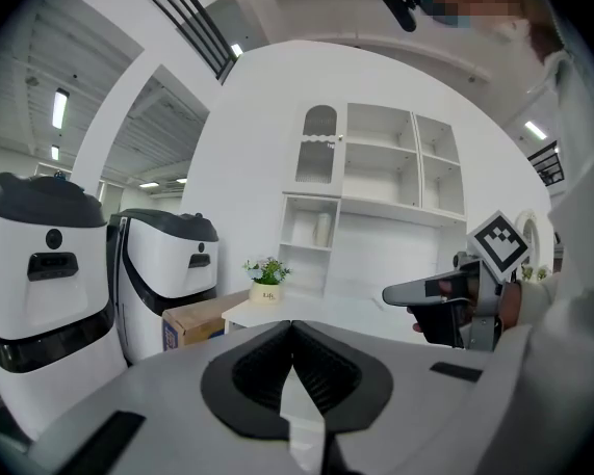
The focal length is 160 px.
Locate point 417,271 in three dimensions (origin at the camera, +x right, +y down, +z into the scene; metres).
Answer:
(0.745, 0.204, 0.821)

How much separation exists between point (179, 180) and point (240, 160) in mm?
3648

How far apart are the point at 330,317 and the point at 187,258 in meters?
0.690

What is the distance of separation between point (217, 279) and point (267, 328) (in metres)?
1.187

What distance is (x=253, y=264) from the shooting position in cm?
55.1

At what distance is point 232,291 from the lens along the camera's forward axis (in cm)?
105.5

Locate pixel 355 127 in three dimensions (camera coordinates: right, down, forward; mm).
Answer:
(417, -790, 964)

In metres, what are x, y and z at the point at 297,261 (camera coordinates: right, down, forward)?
(0.000, 0.152, 0.983)

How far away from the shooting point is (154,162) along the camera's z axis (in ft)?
9.422

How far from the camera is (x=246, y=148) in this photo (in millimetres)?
1167

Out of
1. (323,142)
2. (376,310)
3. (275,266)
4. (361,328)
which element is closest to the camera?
(361,328)

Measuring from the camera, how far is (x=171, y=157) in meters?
2.739

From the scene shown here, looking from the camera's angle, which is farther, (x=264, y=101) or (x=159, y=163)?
(x=159, y=163)

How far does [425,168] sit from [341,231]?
65.6 cm

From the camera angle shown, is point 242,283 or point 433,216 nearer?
point 433,216

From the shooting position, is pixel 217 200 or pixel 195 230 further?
pixel 217 200

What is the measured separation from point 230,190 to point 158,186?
4.739m

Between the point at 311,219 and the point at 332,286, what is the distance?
0.440 m

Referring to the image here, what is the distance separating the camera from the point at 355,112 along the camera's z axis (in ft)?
2.740

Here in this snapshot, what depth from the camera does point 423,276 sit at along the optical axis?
806 millimetres

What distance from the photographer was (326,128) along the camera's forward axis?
2.525 feet

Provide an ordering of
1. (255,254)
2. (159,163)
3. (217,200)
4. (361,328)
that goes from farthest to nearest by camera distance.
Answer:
(159,163) → (217,200) → (255,254) → (361,328)

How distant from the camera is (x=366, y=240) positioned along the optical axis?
91.7cm
